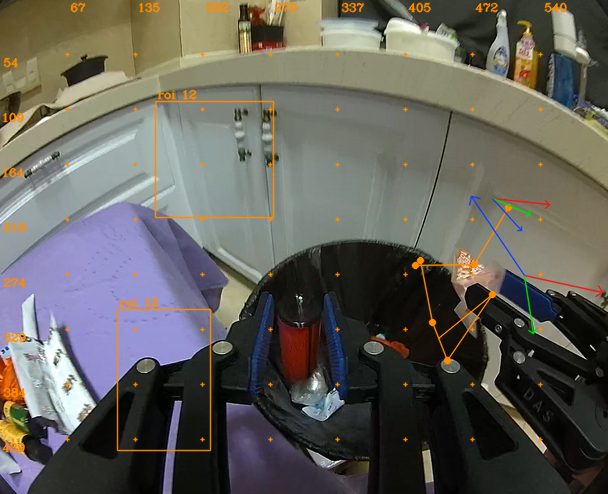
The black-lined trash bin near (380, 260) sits 13.3 in from the camera.
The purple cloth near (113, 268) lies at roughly 7.8 in from the camera.
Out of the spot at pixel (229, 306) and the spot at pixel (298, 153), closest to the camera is the spot at pixel (298, 153).
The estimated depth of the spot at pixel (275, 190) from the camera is 21.4 in.
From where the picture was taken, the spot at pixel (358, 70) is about 10.6 in away.
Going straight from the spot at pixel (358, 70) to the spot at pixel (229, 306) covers 31.5 in.
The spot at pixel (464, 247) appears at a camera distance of 13.8 in.
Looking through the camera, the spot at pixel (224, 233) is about 31.7 in away.
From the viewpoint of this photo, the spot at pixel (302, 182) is 19.1 in away.
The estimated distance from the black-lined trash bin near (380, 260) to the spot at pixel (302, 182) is 9.2 in.
